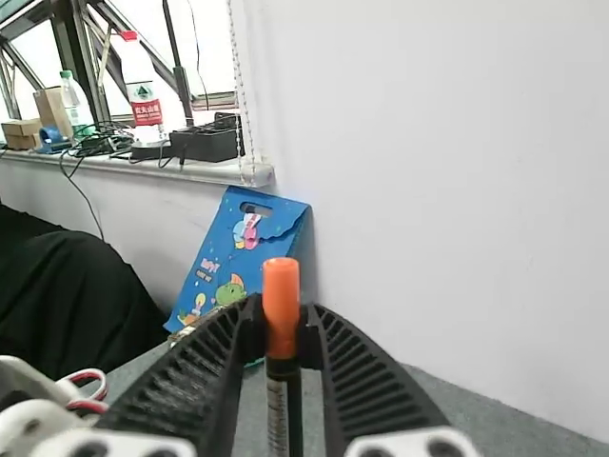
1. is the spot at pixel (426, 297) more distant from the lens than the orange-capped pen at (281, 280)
Yes
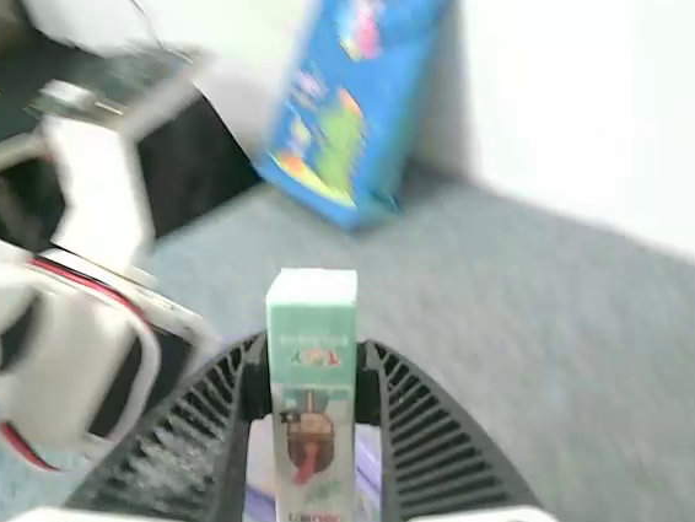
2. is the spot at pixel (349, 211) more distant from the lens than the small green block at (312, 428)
Yes
